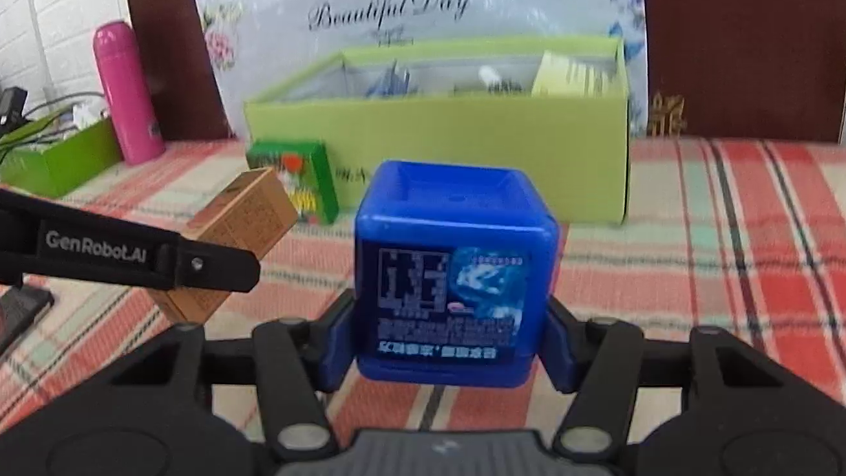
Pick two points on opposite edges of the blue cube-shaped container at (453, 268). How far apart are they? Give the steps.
Real size ≈ 4.7 cm
Edges: (353, 267), (552, 283)
Size in the image = √((552 − 353)² + (283 − 267)²) = 200 px
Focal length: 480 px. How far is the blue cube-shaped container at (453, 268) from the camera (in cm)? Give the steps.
Distance = focal length × real size ÷ size in the image = 480 × 4.7 ÷ 200 = 11.3 cm
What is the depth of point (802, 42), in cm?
32.8
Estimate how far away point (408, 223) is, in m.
0.107
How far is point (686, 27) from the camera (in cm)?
36.4
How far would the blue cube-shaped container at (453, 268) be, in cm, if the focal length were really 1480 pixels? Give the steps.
Distance = focal length × real size ÷ size in the image = 1480 × 4.7 ÷ 200 = 34.8 cm
